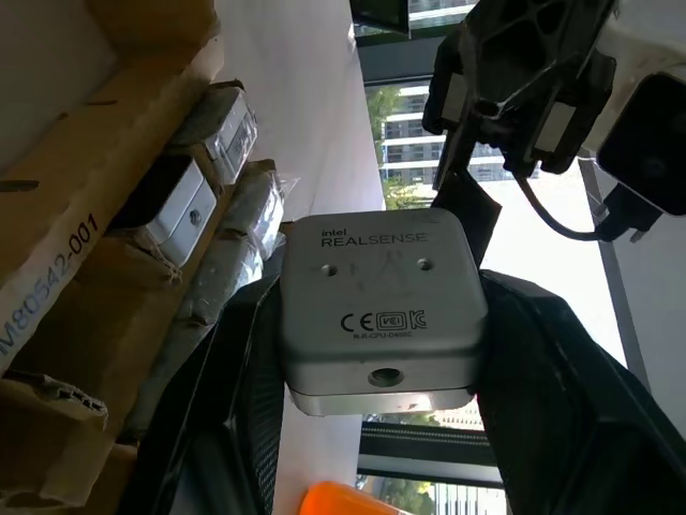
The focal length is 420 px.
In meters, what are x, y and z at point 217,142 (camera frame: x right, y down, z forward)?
(-0.047, -0.045, 0.166)

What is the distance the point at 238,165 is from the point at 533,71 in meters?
0.125

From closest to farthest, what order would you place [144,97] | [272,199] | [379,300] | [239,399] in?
[239,399] < [379,300] < [144,97] < [272,199]

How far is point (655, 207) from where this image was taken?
0.530ft

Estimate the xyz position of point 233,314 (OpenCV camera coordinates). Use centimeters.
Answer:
(-1.9, 1.1, 7.8)

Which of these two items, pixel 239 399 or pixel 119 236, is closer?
pixel 239 399

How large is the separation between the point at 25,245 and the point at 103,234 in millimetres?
26

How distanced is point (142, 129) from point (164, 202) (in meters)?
0.030

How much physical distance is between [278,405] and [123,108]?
125 mm

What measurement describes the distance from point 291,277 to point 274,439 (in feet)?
0.107

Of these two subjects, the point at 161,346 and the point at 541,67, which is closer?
the point at 541,67

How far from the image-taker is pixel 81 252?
0.118 meters

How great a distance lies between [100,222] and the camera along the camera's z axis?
125mm

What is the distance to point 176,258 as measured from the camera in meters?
0.144

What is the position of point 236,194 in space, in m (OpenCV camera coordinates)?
(-0.048, -0.030, 0.204)

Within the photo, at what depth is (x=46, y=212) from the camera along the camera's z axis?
0.365ft

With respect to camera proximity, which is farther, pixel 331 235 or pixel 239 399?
pixel 331 235

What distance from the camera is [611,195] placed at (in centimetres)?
17.4

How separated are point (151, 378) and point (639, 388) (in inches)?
5.13

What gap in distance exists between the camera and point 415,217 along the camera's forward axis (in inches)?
4.14

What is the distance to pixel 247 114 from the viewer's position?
0.638ft

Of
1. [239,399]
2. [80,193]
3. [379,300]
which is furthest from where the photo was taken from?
[80,193]

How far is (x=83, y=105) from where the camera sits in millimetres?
159
